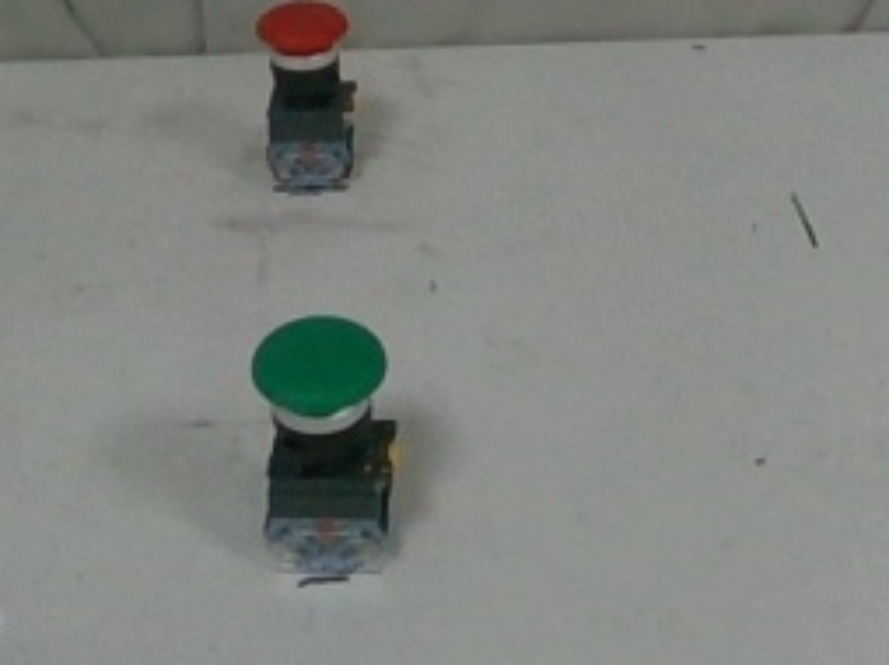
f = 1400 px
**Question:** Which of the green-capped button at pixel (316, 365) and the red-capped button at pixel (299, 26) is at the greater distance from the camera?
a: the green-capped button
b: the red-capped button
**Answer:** b

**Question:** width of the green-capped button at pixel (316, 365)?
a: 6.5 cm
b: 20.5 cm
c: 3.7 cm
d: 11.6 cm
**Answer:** c

